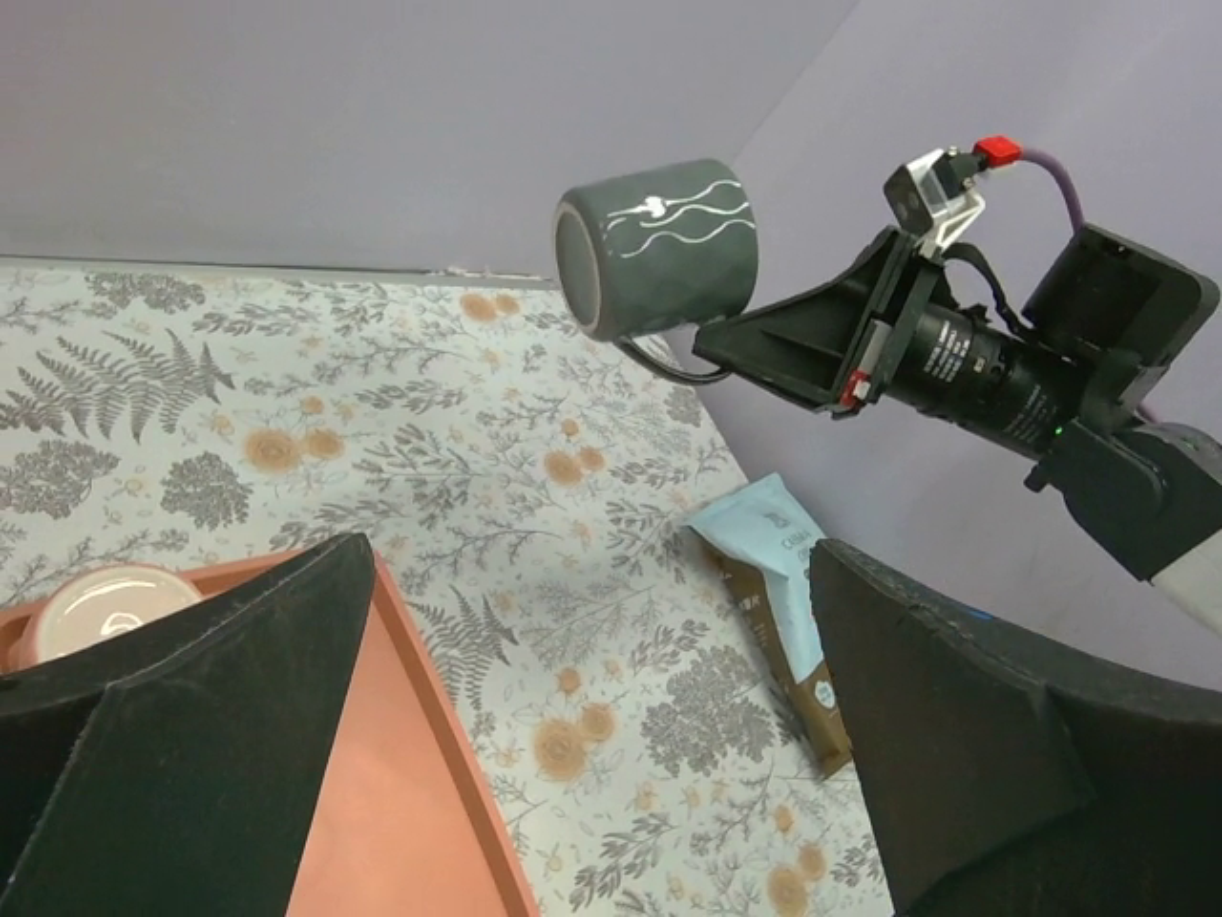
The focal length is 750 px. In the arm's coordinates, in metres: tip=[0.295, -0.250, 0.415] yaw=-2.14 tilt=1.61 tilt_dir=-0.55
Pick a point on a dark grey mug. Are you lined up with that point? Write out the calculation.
Dark grey mug: pixel (655, 247)
Going straight down, the gripper lands: below the image
Gap right in the image ≈ 0.068 m
Gap up in the image ≈ 0.245 m
Image right, in the arm's axes = (cos(yaw), sin(yaw)) = (cos(-2.14), sin(-2.14)) = (-0.539, -0.842)
Image up, in the arm's axes = (-sin(yaw), cos(yaw)) = (0.842, -0.539)
Move = gap right × image right + gap up × image up = 0.068 × (-0.539, -0.842) + 0.245 × (0.842, -0.539) = (0.170, -0.189) m
New position = tip + move = (0.295, -0.250) + (0.170, -0.189) = (0.465, -0.439) m
Length of the move = √(0.170² + (-0.189)²) = 0.254 m
Lined up (within 0.02 m)? 0.254 ≥ 0.02, so no
